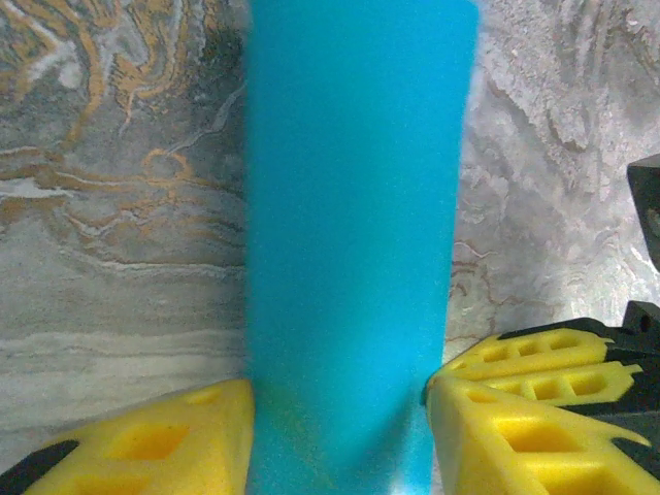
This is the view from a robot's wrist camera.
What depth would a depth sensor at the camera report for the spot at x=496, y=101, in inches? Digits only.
5.6
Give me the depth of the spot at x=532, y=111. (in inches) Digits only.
6.1
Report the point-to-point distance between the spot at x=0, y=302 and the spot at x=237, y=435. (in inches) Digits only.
2.0
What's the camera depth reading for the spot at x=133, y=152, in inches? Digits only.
3.1
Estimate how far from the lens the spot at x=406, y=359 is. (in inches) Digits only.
3.5
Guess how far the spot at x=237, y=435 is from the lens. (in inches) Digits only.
3.2
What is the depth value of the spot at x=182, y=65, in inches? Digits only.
3.2
